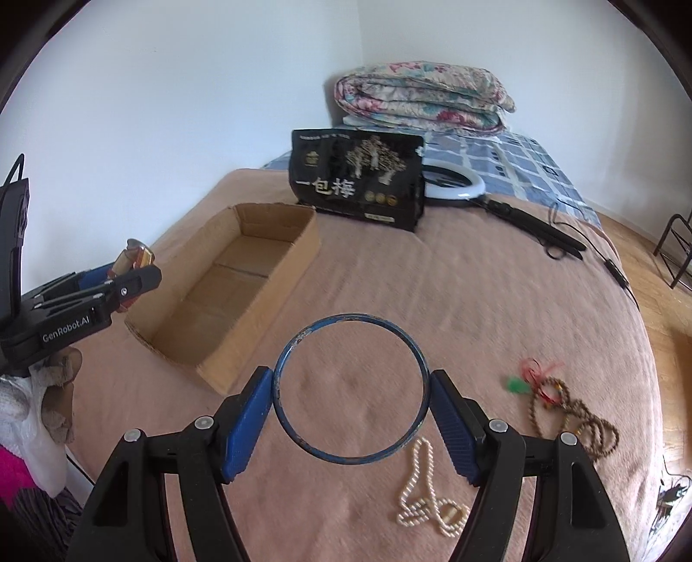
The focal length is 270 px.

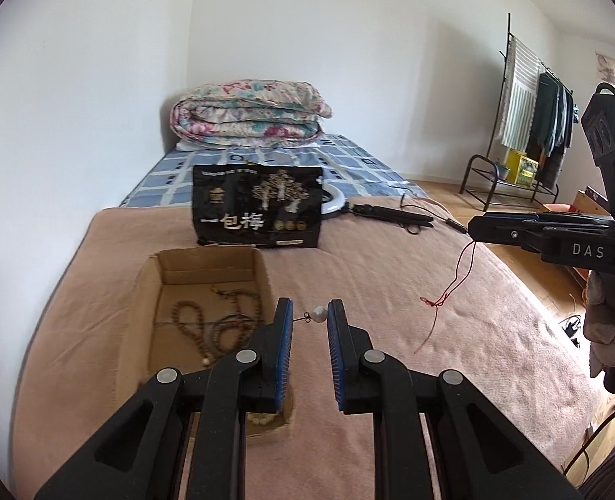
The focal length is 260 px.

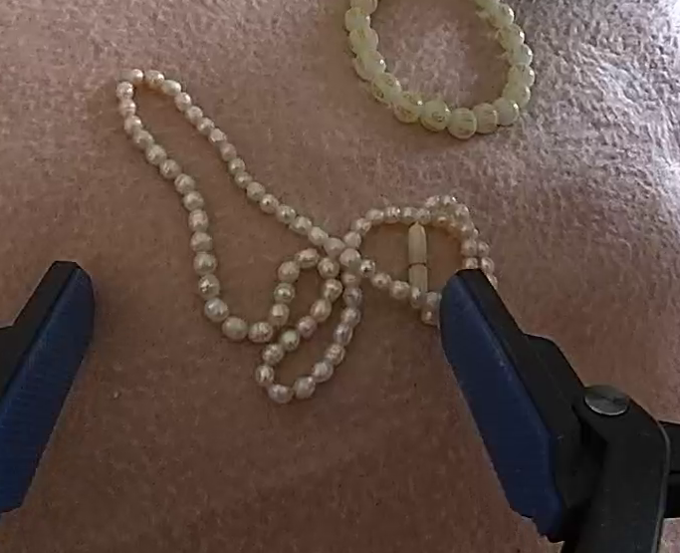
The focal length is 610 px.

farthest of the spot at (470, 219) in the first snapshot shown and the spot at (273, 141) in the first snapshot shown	the spot at (273, 141) in the first snapshot shown
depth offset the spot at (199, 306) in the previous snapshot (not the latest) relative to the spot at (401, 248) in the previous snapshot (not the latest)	-0.19 m
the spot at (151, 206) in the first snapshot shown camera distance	0.44 m
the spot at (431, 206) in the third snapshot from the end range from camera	0.46 m
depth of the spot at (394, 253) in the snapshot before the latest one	0.51 m
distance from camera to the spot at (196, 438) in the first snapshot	0.06 m
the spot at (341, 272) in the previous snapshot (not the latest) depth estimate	0.45 m
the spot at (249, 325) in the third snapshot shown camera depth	0.12 m
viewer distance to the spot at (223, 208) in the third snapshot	0.13 m
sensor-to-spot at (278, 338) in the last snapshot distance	0.13 m
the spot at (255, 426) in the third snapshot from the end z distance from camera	0.09 m
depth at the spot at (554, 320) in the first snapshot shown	0.27 m
